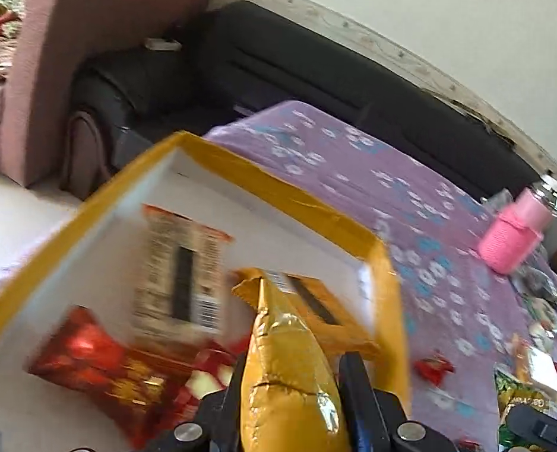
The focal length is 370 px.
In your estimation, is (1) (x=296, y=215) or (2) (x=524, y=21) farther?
(2) (x=524, y=21)

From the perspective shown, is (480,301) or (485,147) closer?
(480,301)

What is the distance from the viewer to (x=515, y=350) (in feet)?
1.218

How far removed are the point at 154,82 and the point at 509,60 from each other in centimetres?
162.1

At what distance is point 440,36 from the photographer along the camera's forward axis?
4.831 ft

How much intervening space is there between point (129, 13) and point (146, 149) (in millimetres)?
574

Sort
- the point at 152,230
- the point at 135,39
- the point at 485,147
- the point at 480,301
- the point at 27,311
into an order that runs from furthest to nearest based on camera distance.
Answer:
the point at 485,147
the point at 135,39
the point at 480,301
the point at 152,230
the point at 27,311

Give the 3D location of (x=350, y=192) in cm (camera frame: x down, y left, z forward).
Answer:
(-4.8, -10.0, 50.4)

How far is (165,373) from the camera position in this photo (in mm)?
168

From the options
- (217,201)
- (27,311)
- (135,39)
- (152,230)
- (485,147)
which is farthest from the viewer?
(485,147)

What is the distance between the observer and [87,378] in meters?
0.139

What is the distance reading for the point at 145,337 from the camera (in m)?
0.183

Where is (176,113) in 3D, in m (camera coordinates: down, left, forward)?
(-0.441, 0.395, 1.332)

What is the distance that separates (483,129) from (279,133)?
1.419m

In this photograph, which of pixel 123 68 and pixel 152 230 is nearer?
pixel 152 230

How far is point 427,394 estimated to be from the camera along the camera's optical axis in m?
0.270

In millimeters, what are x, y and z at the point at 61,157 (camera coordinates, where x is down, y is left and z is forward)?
(-306, 898, 1313)

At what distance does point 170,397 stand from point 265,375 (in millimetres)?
101

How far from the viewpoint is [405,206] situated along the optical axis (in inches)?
22.12

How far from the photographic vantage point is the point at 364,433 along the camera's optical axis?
0.076m

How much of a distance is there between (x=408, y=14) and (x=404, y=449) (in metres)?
1.857

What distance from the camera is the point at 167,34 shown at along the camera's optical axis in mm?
1443

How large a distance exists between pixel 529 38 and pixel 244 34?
138.9cm
